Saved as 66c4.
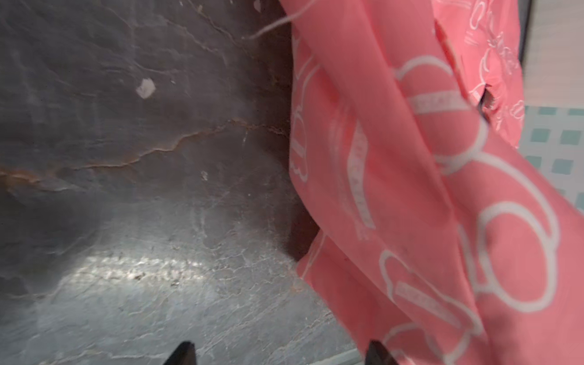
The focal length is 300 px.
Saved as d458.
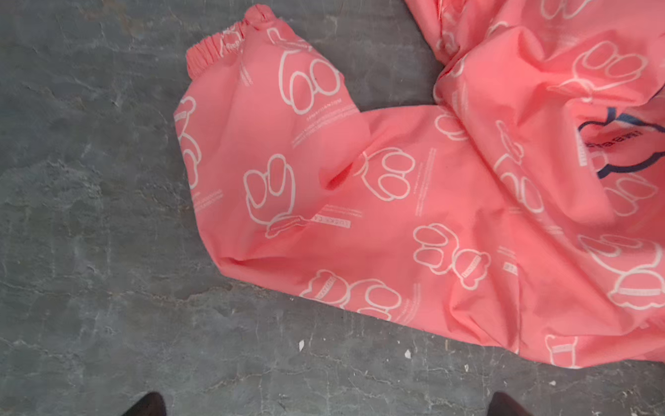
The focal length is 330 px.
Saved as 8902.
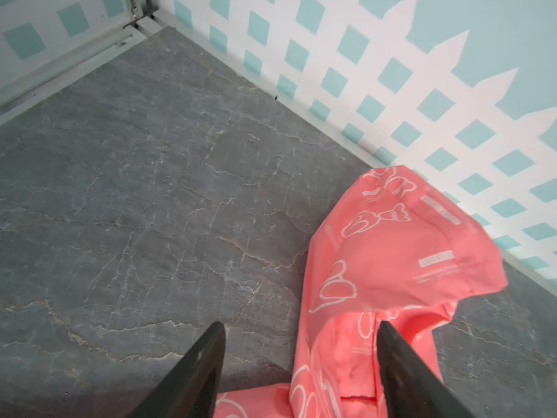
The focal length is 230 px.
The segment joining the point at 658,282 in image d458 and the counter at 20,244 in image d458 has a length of 410 mm.
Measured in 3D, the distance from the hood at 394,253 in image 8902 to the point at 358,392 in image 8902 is 127 mm.
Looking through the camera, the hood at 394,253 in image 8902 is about 169 mm away.
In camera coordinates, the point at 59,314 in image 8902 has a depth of 188 mm.
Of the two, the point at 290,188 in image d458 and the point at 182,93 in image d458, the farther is the point at 182,93 in image d458.
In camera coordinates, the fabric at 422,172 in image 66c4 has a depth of 97 mm.
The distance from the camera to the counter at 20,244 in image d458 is 220 mm.
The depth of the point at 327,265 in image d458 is 238 mm.
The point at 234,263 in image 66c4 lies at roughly 173 mm from the camera.
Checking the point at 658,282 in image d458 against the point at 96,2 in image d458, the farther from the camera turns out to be the point at 96,2 in image d458.
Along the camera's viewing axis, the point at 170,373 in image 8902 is 72 mm out.
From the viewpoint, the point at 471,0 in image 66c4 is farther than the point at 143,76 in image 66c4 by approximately 165 mm.
